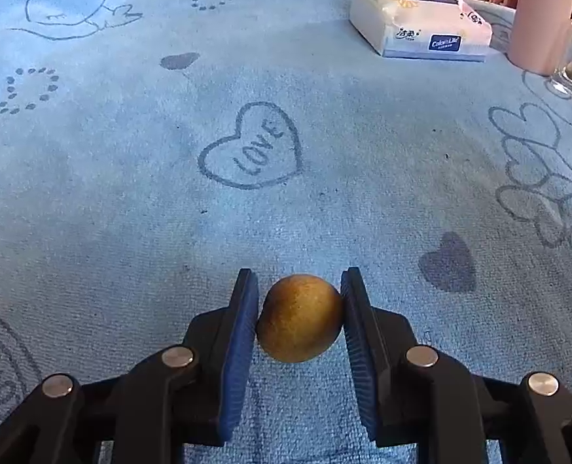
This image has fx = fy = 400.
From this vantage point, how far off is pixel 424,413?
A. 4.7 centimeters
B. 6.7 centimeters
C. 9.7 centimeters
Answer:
B
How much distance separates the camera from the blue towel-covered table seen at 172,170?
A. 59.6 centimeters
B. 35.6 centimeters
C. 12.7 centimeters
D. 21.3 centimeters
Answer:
D
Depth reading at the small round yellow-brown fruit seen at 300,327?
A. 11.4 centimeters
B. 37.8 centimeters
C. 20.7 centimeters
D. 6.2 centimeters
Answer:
A
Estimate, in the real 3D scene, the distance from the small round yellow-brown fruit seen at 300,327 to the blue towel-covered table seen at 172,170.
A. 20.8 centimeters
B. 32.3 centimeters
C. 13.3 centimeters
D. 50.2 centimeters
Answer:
C
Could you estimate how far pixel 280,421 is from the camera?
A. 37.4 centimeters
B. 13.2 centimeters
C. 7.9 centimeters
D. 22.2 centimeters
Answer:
B
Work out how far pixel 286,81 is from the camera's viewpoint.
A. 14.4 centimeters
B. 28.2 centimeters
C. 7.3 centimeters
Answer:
B
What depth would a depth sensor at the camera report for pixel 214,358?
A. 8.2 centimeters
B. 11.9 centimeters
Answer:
A
